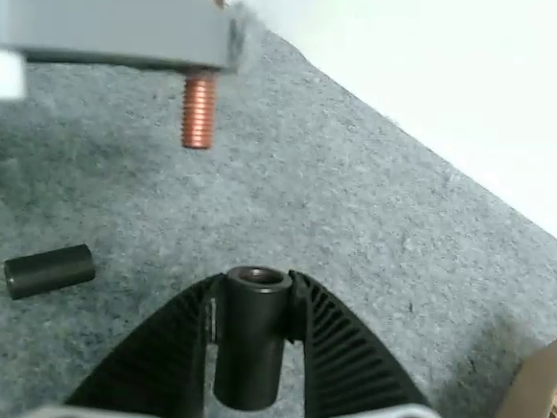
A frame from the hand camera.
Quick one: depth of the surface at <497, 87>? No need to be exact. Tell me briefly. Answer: Estimated at 15 inches.
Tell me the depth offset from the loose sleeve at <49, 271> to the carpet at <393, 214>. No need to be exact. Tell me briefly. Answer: About 6 inches.
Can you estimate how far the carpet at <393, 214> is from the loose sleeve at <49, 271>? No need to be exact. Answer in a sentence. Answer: It comes to 9 inches.
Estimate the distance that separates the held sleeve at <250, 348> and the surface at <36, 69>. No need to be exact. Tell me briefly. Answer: Roughly 11 inches.
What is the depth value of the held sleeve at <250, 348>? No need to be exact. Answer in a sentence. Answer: Its depth is about 5 inches.
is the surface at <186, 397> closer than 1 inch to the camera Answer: no
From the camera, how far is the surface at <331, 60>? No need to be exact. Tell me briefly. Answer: 18 inches.
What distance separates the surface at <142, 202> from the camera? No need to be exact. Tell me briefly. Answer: Somewhere near 10 inches.
